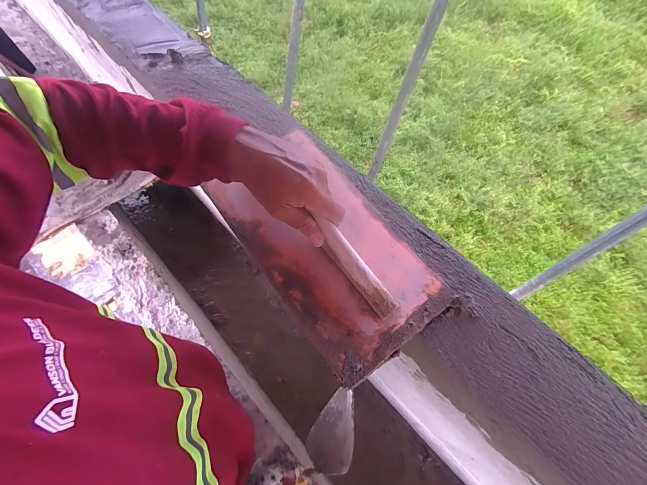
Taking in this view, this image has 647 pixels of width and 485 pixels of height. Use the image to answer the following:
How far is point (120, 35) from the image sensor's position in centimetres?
57.5

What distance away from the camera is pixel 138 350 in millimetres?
333

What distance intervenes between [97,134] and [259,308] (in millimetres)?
815

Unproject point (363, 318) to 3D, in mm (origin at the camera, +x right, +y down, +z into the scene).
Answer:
(45, 85, 349)

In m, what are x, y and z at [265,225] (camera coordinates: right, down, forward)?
(-0.074, -0.021, 0.395)

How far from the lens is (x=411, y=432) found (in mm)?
889

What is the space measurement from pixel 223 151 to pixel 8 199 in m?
0.181

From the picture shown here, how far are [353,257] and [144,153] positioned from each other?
0.248m

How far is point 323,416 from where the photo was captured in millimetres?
692

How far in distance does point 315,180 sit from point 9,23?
7.493ft

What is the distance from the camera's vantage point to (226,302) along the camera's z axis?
106.0cm

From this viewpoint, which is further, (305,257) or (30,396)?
(305,257)

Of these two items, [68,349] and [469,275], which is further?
[469,275]

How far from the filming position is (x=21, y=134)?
27.7 centimetres

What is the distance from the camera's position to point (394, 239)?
0.394 metres

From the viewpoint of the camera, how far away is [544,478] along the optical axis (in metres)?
0.344

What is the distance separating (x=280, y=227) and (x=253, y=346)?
73.2cm

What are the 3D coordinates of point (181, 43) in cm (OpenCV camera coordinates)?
(-25.7, -36.1, 56.3)

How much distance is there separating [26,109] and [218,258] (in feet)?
2.836

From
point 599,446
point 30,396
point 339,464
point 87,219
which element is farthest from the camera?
point 87,219

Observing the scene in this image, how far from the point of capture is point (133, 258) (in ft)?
2.751

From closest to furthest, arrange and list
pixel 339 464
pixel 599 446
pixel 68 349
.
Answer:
pixel 68 349 → pixel 599 446 → pixel 339 464

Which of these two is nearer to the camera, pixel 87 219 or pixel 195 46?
pixel 195 46
